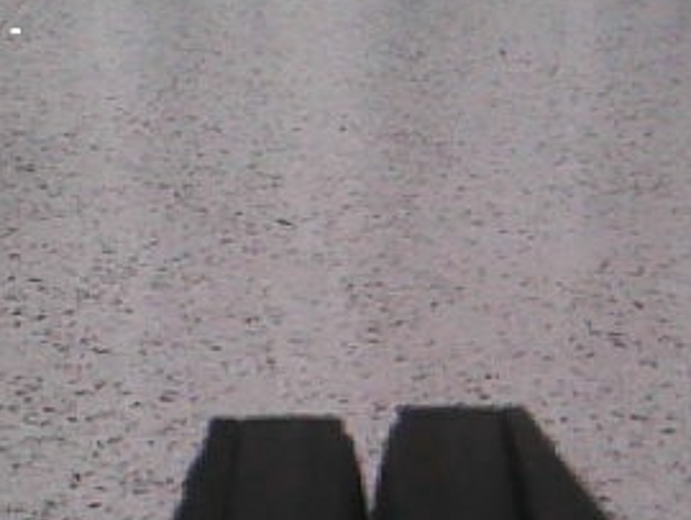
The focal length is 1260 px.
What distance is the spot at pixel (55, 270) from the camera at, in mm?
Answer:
334 mm.
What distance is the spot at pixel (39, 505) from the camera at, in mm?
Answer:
254 mm.
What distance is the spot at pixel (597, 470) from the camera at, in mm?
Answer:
270 mm.
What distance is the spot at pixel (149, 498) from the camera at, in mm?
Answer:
258 mm.
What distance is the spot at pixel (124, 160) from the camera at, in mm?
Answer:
393 mm.
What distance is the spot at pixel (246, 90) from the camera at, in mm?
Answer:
448 mm.
